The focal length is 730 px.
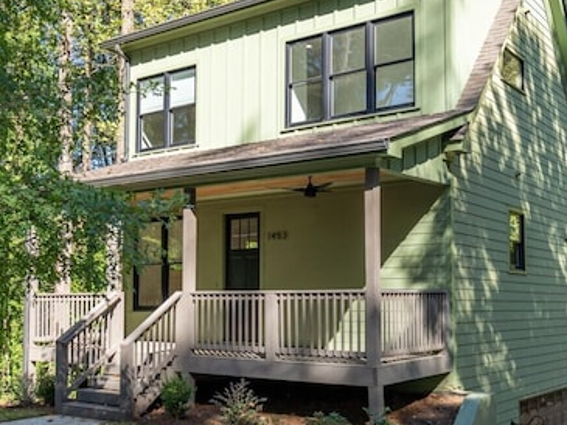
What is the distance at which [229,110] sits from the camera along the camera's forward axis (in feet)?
44.2

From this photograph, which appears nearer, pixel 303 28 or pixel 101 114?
pixel 101 114

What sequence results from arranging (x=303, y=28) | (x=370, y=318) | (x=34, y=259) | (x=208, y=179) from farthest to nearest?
1. (x=303, y=28)
2. (x=208, y=179)
3. (x=370, y=318)
4. (x=34, y=259)

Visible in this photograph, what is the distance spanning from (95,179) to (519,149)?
7456mm

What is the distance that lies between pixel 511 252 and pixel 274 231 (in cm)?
404

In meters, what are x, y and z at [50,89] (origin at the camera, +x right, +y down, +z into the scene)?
(-2.23, -1.18, 6.83)

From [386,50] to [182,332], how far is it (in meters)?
5.47

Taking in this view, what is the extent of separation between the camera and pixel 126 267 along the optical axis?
777 cm

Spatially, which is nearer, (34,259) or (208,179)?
(34,259)

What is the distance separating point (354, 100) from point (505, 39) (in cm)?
248

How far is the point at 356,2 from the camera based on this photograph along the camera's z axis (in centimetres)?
1200

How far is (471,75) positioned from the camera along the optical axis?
444 inches

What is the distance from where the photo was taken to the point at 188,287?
1099 centimetres

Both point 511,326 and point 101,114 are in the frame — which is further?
point 511,326

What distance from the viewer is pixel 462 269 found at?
1074 centimetres

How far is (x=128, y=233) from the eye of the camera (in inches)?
267

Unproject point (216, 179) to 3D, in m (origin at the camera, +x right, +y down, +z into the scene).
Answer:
(-0.98, -0.49, 10.61)

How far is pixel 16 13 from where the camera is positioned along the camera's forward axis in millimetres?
6800

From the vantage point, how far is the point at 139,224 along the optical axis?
22.3 ft

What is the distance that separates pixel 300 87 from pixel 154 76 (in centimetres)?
375

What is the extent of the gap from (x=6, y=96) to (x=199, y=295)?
16.3ft

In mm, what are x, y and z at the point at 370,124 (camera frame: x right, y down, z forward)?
(1335, -1361, 11372)

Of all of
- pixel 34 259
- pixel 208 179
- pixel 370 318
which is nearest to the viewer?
pixel 34 259
